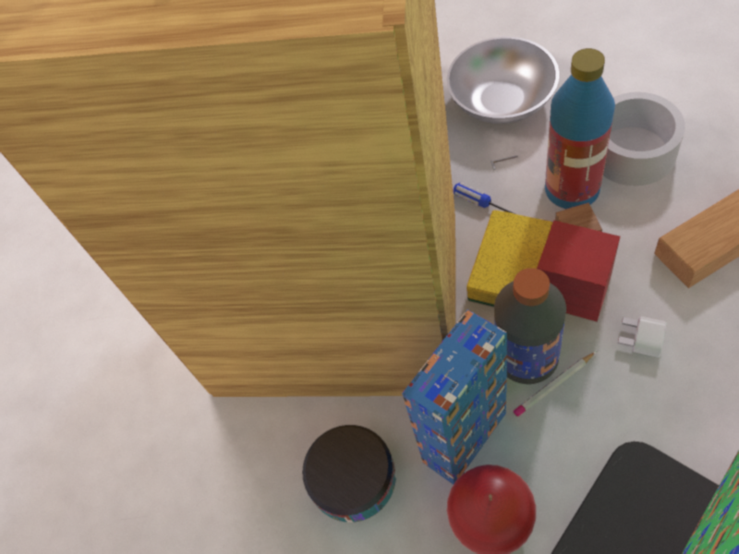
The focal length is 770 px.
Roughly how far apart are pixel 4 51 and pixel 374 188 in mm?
218

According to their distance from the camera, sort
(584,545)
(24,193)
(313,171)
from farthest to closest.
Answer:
(24,193) → (584,545) → (313,171)

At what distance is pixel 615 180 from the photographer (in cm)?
86.2

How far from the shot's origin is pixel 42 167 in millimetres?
477

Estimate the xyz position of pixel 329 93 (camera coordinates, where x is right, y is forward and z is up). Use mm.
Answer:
(-21, 408, 97)

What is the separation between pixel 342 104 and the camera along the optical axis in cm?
41.5

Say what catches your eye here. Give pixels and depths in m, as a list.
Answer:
- box (459, 395): 0.577 m
- sponge (505, 253): 0.806 m
- block (579, 266): 0.734 m

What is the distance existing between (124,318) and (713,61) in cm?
76.1

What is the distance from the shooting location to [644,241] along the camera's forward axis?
0.821 metres

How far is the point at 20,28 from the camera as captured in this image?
413 mm

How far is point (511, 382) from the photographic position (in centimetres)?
76.3

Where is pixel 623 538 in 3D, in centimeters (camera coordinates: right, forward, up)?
(22.0, 66.5, -22.6)

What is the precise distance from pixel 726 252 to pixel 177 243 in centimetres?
53.7

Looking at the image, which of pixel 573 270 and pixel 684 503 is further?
pixel 573 270

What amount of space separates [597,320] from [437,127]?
30.1 centimetres

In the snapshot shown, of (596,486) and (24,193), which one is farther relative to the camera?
(24,193)

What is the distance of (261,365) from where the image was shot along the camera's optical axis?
72.4cm

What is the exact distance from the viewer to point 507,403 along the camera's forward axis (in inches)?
29.64
